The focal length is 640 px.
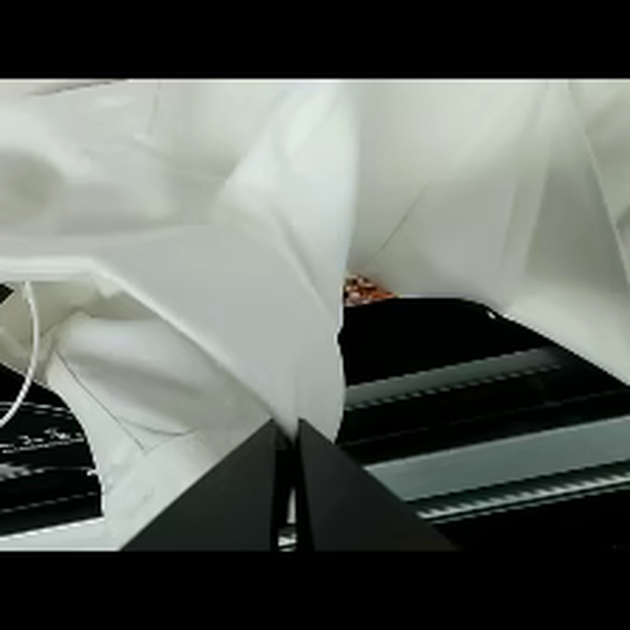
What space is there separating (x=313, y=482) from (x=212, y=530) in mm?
31

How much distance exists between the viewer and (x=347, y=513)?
0.439 feet

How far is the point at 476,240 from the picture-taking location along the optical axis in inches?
10.38

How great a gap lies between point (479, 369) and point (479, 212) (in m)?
0.088

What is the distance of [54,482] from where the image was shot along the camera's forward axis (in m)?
0.341

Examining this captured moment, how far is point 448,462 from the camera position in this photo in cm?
33.6

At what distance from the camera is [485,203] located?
10.21 inches

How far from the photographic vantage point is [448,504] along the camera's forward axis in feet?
1.131

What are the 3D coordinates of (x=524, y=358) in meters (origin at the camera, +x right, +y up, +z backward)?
(0.122, -0.004, -0.314)

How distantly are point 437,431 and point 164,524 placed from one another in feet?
0.734

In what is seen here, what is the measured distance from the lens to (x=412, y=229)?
0.868 feet

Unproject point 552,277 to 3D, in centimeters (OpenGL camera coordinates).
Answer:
(11.6, 3.1, -27.0)

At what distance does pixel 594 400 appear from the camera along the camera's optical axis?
1.051 ft

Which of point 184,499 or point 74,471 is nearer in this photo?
point 184,499

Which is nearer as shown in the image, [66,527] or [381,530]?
[381,530]

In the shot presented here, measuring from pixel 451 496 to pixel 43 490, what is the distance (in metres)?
0.217

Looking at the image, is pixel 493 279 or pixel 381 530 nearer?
pixel 381 530

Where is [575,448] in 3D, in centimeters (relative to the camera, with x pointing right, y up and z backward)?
(15.4, -5.1, -33.1)

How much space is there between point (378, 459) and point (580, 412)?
0.339ft

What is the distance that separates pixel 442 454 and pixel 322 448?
0.183 metres

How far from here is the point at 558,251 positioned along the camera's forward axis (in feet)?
0.871
